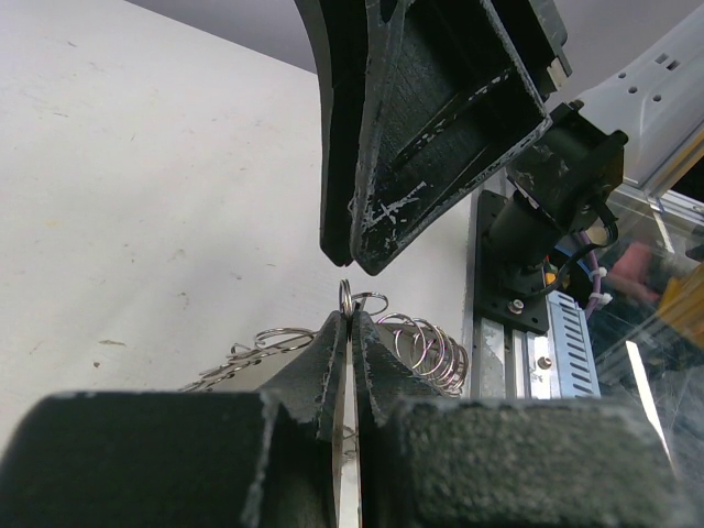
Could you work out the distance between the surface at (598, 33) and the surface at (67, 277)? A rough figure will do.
66 centimeters

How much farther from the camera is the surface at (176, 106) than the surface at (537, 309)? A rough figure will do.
7 centimeters

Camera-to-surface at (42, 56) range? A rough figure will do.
46 centimeters

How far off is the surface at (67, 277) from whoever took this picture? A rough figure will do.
29 centimeters

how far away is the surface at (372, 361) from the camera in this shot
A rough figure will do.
10 centimeters

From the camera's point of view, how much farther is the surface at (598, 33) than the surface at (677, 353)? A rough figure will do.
14 centimeters

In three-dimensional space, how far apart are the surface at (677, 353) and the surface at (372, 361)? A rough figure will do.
46 centimeters

